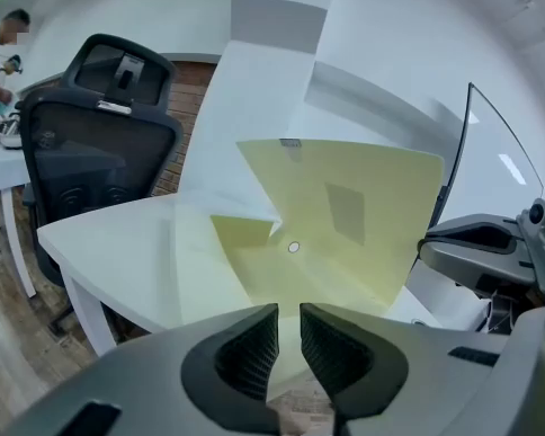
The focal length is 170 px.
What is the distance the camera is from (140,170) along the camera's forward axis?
20.81 inches

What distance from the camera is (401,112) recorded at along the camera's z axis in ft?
2.151

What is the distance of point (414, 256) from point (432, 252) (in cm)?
3.7

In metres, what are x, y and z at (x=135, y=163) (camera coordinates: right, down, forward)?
(-0.475, -0.187, 0.496)

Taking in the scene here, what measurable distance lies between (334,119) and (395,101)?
319 millimetres

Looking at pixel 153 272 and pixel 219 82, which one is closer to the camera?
pixel 153 272

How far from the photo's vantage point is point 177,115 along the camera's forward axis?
0.851 m

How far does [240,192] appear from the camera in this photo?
2.363 feet

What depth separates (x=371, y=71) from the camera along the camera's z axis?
55.3 cm

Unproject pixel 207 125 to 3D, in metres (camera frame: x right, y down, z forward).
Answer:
(-0.286, -0.402, 0.674)

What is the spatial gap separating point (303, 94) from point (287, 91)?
79 millimetres

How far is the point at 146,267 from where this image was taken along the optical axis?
202 millimetres

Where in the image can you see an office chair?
(94, 149)

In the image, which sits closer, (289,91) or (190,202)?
(190,202)

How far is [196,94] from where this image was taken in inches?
31.99

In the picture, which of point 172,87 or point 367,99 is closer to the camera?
point 367,99

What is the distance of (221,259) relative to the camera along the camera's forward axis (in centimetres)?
18.9

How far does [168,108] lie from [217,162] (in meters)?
0.592
